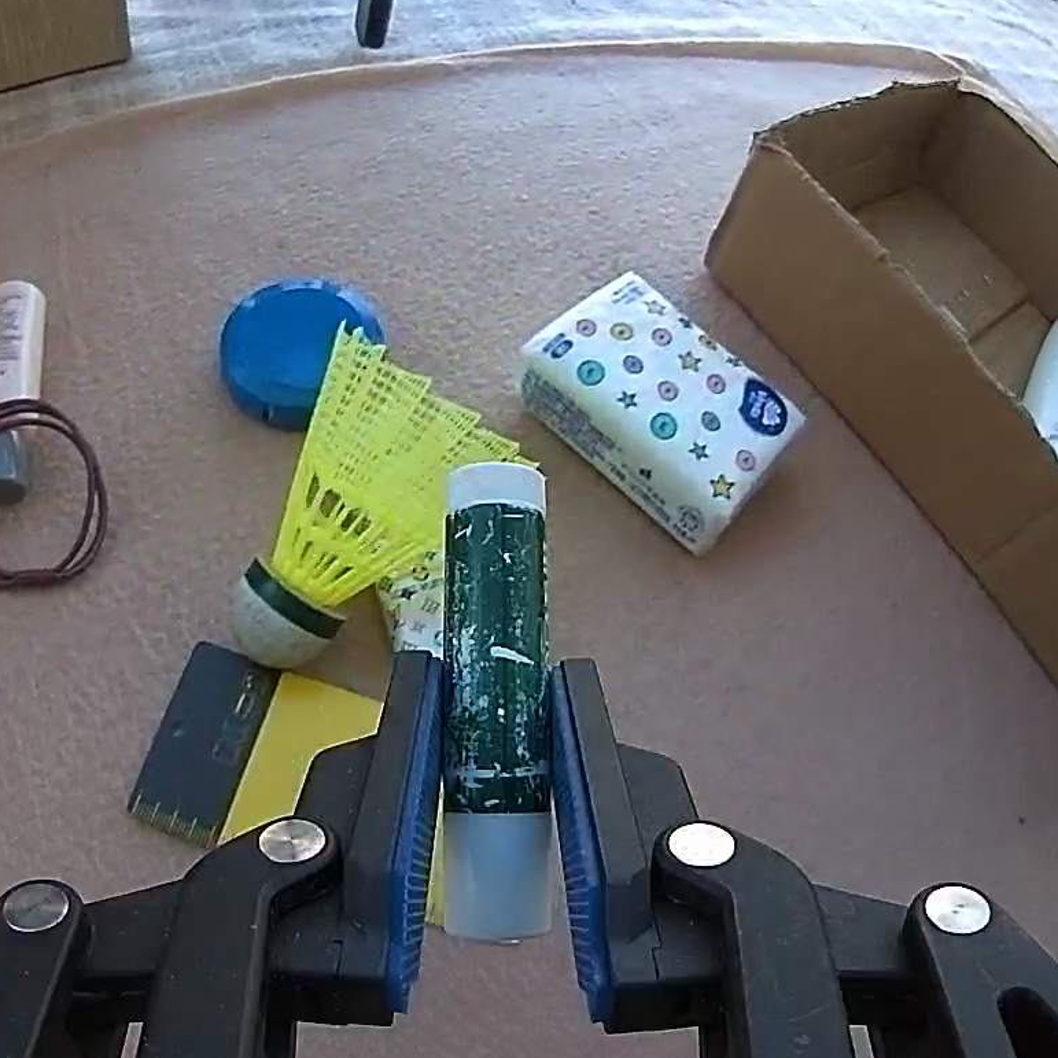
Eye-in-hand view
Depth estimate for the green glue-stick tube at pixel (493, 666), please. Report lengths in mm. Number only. 116
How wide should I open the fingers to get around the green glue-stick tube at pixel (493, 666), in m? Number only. 0.014
